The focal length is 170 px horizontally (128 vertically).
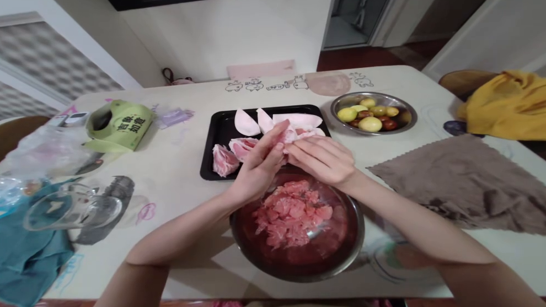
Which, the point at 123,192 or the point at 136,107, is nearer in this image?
the point at 123,192

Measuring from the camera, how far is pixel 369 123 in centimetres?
41.9

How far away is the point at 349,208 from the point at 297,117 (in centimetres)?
30.5

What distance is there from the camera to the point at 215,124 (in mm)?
492

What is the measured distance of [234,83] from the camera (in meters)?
0.653

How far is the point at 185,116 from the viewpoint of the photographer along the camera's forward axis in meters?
0.545

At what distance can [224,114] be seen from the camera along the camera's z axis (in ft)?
1.650

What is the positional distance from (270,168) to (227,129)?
298 millimetres

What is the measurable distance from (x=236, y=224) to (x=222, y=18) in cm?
114.6

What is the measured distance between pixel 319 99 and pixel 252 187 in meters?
0.483

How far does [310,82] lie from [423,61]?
2.319m

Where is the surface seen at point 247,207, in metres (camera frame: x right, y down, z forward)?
(-0.054, 0.141, 0.371)

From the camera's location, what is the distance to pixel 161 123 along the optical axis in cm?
53.0

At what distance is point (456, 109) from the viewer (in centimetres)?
51.9

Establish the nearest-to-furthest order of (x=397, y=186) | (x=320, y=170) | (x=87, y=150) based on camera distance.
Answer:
(x=320, y=170) → (x=397, y=186) → (x=87, y=150)

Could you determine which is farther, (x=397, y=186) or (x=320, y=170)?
(x=397, y=186)

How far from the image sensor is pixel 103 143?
446 millimetres

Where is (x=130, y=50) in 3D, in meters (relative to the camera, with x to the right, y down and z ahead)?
(-0.833, -0.799, 0.859)

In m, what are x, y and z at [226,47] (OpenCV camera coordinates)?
(-0.273, -0.816, 0.890)

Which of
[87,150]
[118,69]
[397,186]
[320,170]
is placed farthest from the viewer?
[118,69]

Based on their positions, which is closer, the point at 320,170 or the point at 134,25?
the point at 320,170

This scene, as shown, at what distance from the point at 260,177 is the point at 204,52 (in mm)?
1157

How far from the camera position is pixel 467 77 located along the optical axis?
0.581 m
